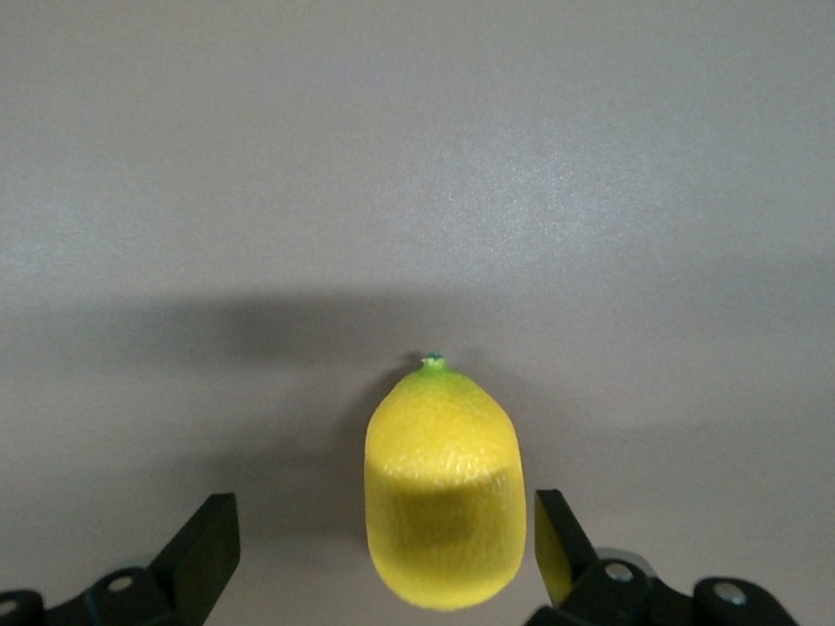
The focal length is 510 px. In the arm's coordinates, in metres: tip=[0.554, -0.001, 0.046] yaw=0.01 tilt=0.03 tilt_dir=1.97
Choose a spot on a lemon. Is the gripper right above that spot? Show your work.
Lemon: at (445, 485)
Where the gripper would land: (387, 498)
Gap right in the image ≈ 0.018 m
Gap up in the image ≈ 0.009 m
Image right, in the arm's axes = (cos(yaw), sin(yaw)) = (cos(0.01), sin(0.01)) = (1.000, 0.010)
Image up, in the arm's axes = (-sin(yaw), cos(yaw)) = (-0.010, 1.000)
Move = gap right * image right + gap up * image up = 0.018 * (1.000, 0.010) + 0.009 * (-0.010, 1.000) = (0.018, 0.009) m
Target = tip + move = (0.554, -0.001) + (0.018, 0.009) = (0.572, 0.008) m
Distance to move = sqrt(0.018^2 + 0.009^2) = 0.02012 m
Lined up (within 0.02 m)? 0.02012 >= 0.02, so no
